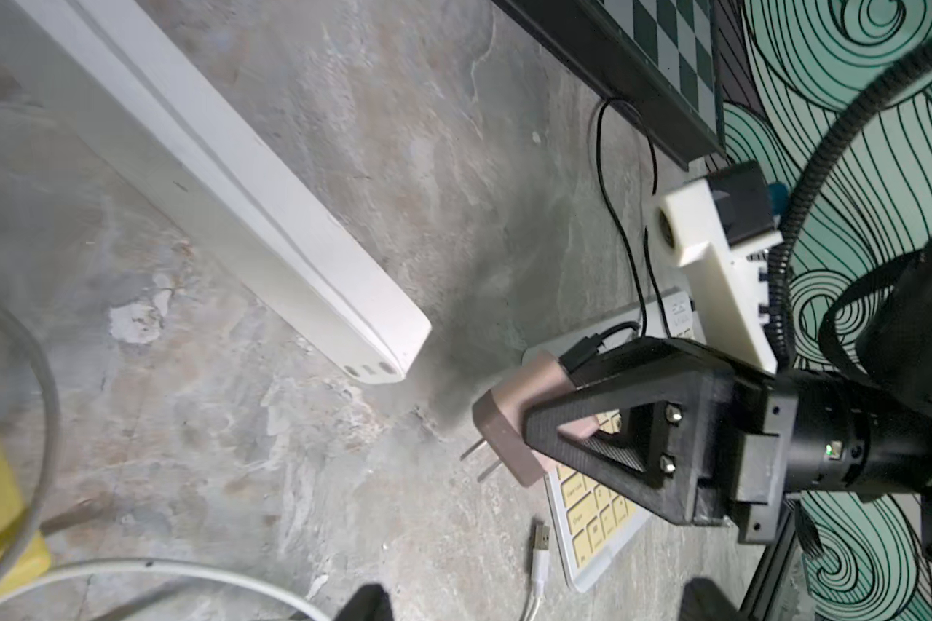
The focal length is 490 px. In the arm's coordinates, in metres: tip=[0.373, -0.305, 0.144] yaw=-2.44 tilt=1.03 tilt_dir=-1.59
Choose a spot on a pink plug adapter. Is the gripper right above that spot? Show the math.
Pink plug adapter: at (510, 424)
Going straight down, the gripper lands at: (268, 527)
Error right in the image ≈ 0.071 m
Error up in the image ≈ 0.037 m
Image right, in the arm's axes = (cos(yaw), sin(yaw)) = (cos(-2.44), sin(-2.44)) = (-0.764, -0.645)
Image up, in the arm's axes = (-sin(yaw), cos(yaw)) = (0.645, -0.764)
Move = error right × image right + error up × image up = 0.071 × (-0.764, -0.645) + 0.037 × (0.645, -0.764) = (-0.030, -0.074) m
Target = tip + move = (0.373, -0.305) + (-0.030, -0.074) = (0.343, -0.379) m
Distance to move = √((-0.030)² + (-0.074)²) = 0.080 m
Lined up (within 0.02 m)? 0.080 ≥ 0.02, so no
